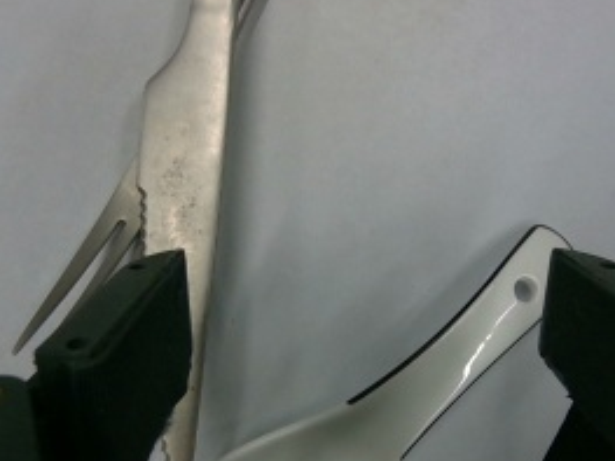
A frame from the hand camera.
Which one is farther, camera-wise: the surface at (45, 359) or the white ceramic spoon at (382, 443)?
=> white ceramic spoon at (382, 443)
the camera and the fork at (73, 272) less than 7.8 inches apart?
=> Yes
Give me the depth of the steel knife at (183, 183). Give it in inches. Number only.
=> 4.8
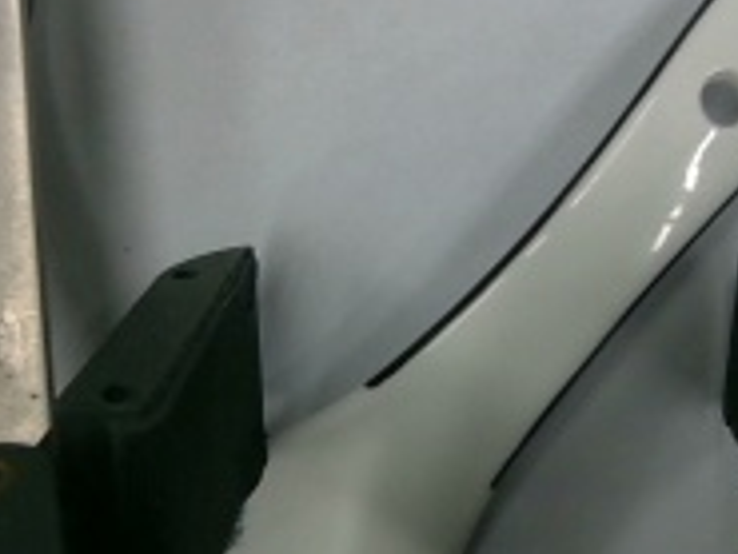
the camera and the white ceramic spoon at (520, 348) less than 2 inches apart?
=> No
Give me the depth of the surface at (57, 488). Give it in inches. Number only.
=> 2.6
